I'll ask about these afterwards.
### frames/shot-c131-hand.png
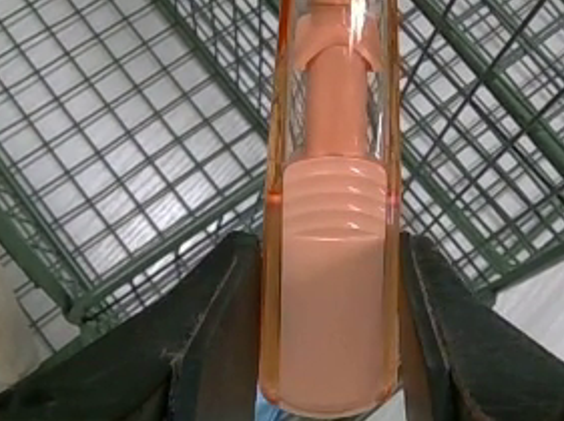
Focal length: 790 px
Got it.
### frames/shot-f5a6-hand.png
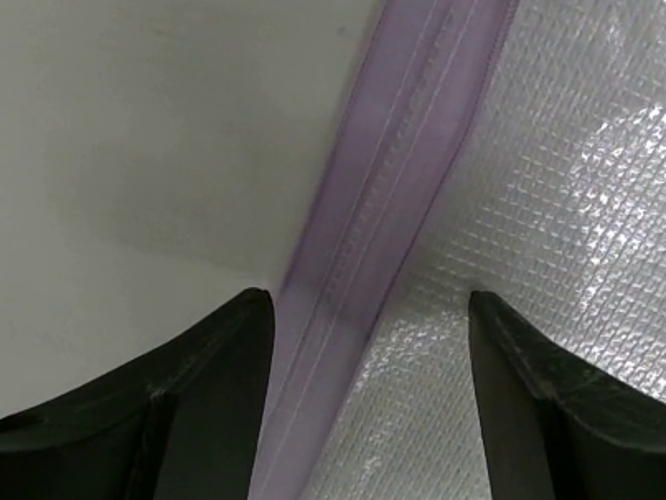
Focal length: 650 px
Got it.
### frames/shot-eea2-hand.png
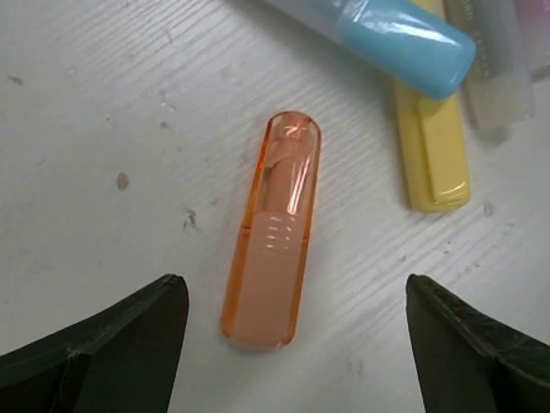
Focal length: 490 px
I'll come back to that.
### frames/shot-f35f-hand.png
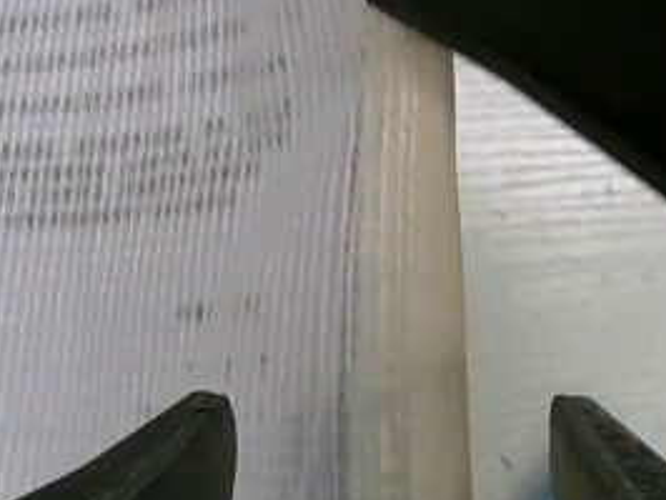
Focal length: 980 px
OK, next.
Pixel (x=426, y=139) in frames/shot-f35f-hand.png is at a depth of 14.9 cm.
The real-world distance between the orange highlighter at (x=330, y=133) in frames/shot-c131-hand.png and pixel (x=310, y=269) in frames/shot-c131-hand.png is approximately 2.3 cm.
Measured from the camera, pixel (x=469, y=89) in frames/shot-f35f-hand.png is 27.3 cm away.
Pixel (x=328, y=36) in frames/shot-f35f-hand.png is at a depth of 16.5 cm.
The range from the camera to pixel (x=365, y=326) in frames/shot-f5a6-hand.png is 16.1 cm.
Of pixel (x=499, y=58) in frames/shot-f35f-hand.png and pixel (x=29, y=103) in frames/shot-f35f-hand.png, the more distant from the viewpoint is pixel (x=29, y=103) in frames/shot-f35f-hand.png.
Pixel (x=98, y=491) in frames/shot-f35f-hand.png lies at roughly 10.3 cm from the camera.
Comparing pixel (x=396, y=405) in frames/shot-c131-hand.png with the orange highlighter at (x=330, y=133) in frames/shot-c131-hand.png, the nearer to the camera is the orange highlighter at (x=330, y=133) in frames/shot-c131-hand.png.
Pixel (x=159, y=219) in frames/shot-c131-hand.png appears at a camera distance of 28.0 cm.
